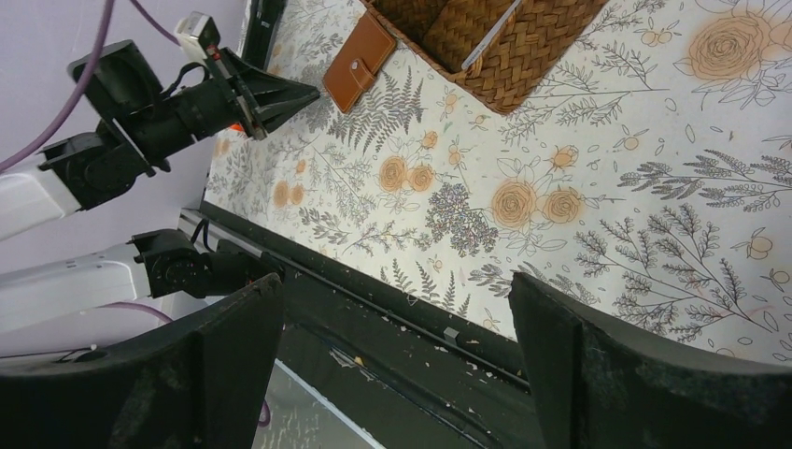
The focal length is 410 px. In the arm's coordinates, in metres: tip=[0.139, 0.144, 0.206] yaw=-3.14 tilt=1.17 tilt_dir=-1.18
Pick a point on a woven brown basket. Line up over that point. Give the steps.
Woven brown basket: at (441, 27)
Where the gripper would land: (582, 284)
Offset right in the image: about -0.121 m
Offset up in the image: about 0.262 m
Image right, in the arm's axes = (cos(yaw), sin(yaw)) = (cos(-3.14), sin(-3.14)) = (-1.000, -0.002)
Image up, in the arm's axes = (-sin(yaw), cos(yaw)) = (0.002, -1.000)
Move = offset right * image right + offset up * image up = -0.121 * (-1.000, -0.002) + 0.262 * (0.002, -1.000) = (0.122, -0.262) m
Target = tip + move = (0.139, 0.144) + (0.122, -0.262) = (0.261, -0.118) m
Length of the move = sqrt(0.122^2 + (-0.262)^2) = 0.289 m
Lined up to begin with (within 0.02 m)? 0.289 >= 0.02, so no
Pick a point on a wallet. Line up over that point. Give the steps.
Wallet: at (370, 46)
Where the gripper would land: (582, 284)
Offset right in the image: about -0.210 m
Offset up in the image: about 0.272 m
Image right, in the arm's axes = (cos(yaw), sin(yaw)) = (cos(-3.14), sin(-3.14)) = (-1.000, -0.002)
Image up, in the arm's axes = (-sin(yaw), cos(yaw)) = (0.002, -1.000)
Move = offset right * image right + offset up * image up = -0.210 * (-1.000, -0.002) + 0.272 * (0.002, -1.000) = (0.211, -0.272) m
Target = tip + move = (0.139, 0.144) + (0.211, -0.272) = (0.350, -0.128) m
Length of the move = sqrt(0.211^2 + (-0.272)^2) = 0.344 m
Lined up to begin with (within 0.02 m)? 0.344 >= 0.02, so no
